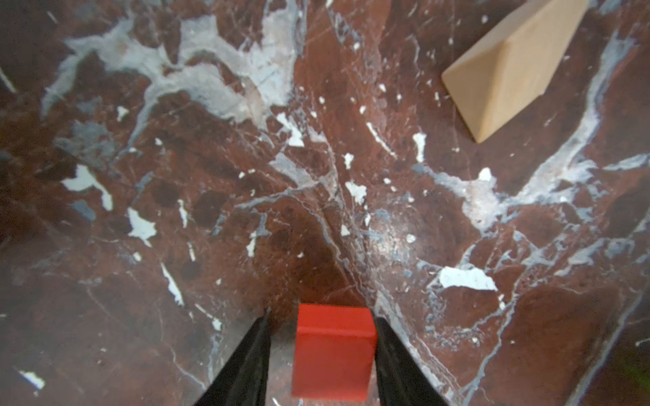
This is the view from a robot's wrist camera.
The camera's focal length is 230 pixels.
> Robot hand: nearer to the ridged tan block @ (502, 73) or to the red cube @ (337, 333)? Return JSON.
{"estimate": "red cube"}
